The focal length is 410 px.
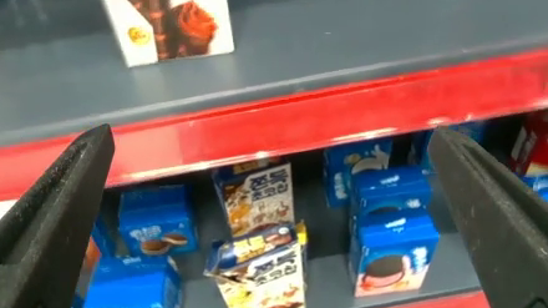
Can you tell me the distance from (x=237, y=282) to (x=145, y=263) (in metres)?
0.154

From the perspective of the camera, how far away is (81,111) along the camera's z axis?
249 mm

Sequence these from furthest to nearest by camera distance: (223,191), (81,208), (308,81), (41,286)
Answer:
(223,191), (308,81), (81,208), (41,286)

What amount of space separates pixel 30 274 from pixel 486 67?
10.68 inches

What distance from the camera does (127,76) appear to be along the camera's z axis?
272mm

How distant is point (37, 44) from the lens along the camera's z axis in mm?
316

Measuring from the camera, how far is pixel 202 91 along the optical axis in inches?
9.91

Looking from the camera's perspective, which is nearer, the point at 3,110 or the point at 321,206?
the point at 3,110

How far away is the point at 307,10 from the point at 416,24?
8.1cm

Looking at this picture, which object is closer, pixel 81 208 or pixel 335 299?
pixel 81 208

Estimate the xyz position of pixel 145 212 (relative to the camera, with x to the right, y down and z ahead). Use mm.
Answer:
(-185, 84, 574)

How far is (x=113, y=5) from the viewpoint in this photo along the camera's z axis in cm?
25.0

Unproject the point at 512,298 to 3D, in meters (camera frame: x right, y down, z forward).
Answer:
(0.050, 0.030, 0.089)

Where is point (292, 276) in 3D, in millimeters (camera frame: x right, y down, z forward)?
(21, 145, 490)

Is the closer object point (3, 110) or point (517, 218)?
point (517, 218)

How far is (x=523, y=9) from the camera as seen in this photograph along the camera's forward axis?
0.977 feet

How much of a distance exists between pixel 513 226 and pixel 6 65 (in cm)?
34.1

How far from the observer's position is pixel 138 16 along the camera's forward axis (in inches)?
10.09

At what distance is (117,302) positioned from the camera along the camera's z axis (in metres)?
0.508

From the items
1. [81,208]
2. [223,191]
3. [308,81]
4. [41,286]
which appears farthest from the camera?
[223,191]

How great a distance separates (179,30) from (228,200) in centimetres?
31.0

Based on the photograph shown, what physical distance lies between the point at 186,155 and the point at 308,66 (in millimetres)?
96

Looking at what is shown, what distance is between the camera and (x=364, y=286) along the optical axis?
54.0cm
